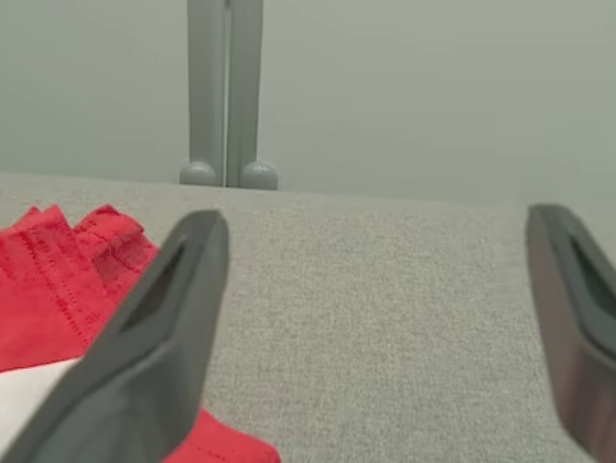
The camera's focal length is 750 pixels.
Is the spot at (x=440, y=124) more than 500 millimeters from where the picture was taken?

Yes

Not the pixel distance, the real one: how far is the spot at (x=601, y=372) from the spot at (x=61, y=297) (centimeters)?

26.8

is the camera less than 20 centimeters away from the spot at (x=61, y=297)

No

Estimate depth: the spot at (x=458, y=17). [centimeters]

75.1

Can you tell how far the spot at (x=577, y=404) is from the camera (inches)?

3.3

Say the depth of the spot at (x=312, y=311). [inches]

14.7

